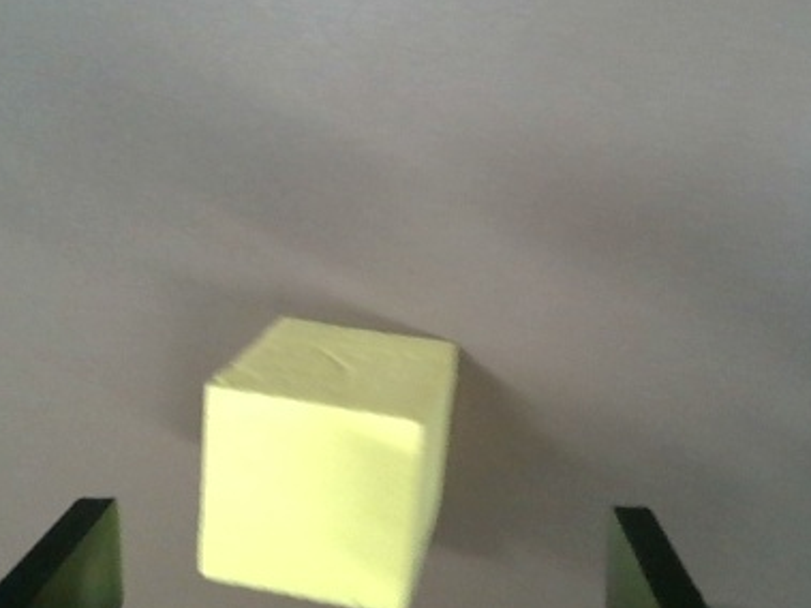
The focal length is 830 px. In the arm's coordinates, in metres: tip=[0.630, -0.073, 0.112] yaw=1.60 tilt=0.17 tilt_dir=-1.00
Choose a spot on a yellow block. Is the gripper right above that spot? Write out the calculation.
Yellow block: at (328, 418)
Spot straight below the gripper: (408, 438)
Gap right in the image ≈ -0.022 m
Gap up in the image ≈ 0.005 m
Image right, in the arm's axes = (cos(yaw), sin(yaw)) = (cos(1.60), sin(1.60)) = (-0.029, 1.000)
Image up, in the arm's axes = (-sin(yaw), cos(yaw)) = (-1.000, -0.029)
Move = gap right · image right + gap up · image up = -0.022 · (-0.029, 1.000) + 0.005 · (-1.000, -0.029) = (-0.004, -0.022) m
New position = tip + move = (0.630, -0.073) + (-0.004, -0.022) = (0.626, -0.095) m
Distance to move = √((-0.004)² + (-0.022)²) = 0.022 m
Lined up (within 0.02 m)? 0.022 ≥ 0.02, so no
